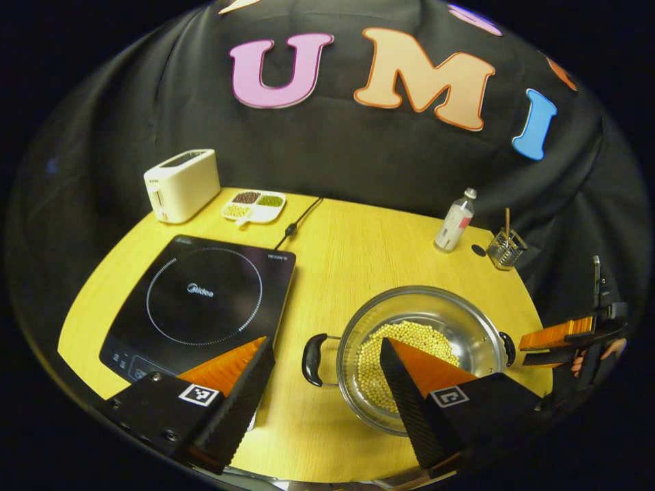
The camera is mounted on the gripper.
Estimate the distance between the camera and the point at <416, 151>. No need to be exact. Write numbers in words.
forty-eight centimetres
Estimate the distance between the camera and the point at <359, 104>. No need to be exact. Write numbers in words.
forty-two centimetres
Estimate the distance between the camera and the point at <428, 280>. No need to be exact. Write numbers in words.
forty-two centimetres
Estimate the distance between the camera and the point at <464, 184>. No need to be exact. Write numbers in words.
fifty-one centimetres
